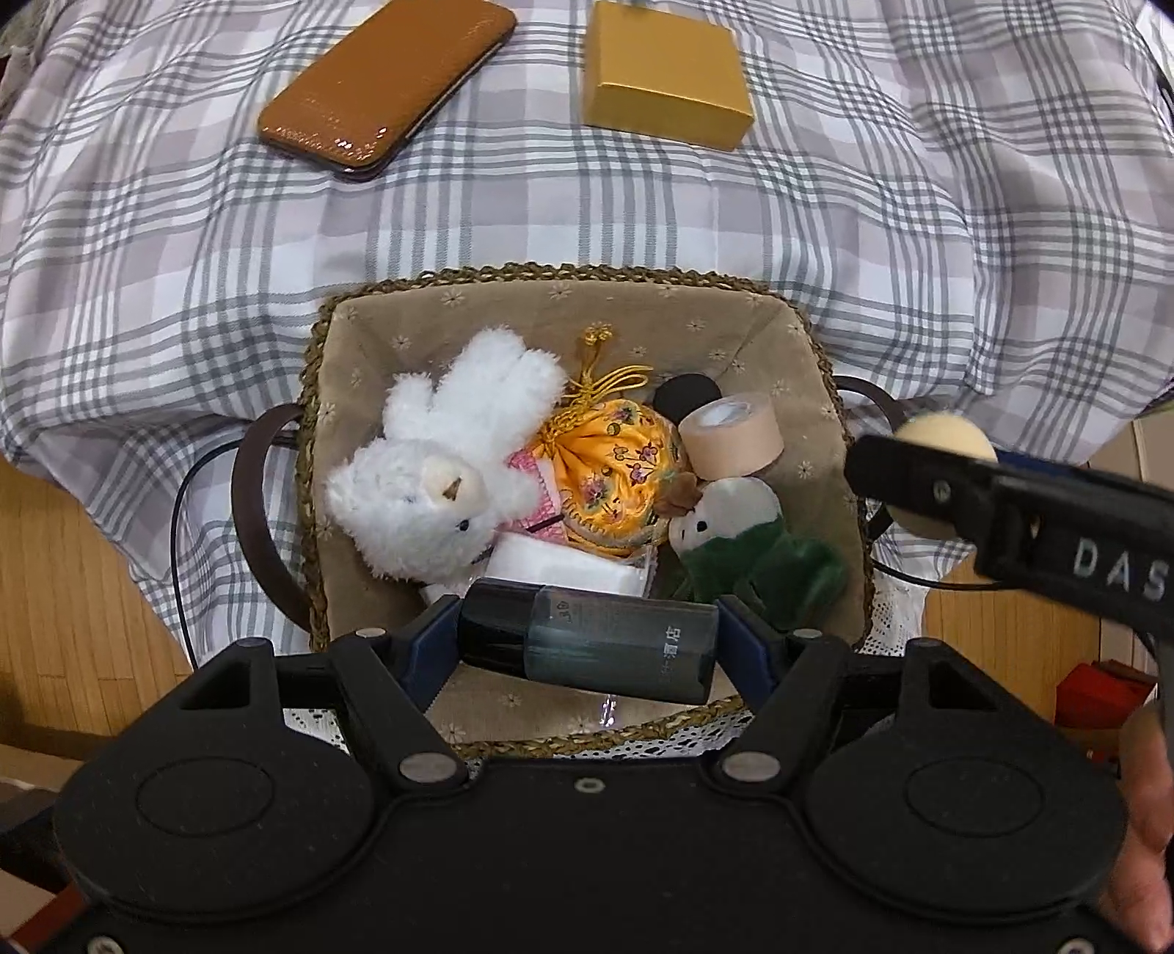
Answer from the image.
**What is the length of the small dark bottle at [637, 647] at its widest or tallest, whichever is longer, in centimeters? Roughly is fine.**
I'd put the small dark bottle at [637, 647] at 6 cm.

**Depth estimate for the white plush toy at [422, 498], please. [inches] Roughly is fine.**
I'd say 7 in.

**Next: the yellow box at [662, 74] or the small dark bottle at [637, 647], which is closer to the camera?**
Should be the small dark bottle.

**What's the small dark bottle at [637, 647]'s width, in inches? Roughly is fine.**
Best guess: 1 in.

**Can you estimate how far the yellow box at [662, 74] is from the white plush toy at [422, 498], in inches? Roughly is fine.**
Straight line: 9 in.

